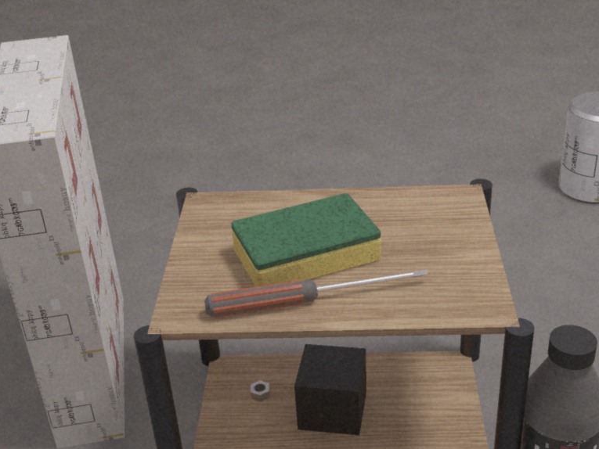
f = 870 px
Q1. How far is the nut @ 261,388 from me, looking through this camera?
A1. The camera is 76.7 cm from the nut @ 261,388.

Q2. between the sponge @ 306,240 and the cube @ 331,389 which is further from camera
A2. The more distant is the cube.

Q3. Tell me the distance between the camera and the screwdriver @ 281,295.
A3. Somewhere near 57.4 cm.

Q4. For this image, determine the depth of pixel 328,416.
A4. The depth is 71.1 cm.

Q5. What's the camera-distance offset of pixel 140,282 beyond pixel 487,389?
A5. Roughly 16.2 cm farther from the camera.

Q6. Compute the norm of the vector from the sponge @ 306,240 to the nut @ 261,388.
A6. My estimate is 21.5 cm.

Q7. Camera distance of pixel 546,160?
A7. Roughly 109.4 cm.

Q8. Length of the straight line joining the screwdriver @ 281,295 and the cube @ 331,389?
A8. Around 15.1 cm, point to point.

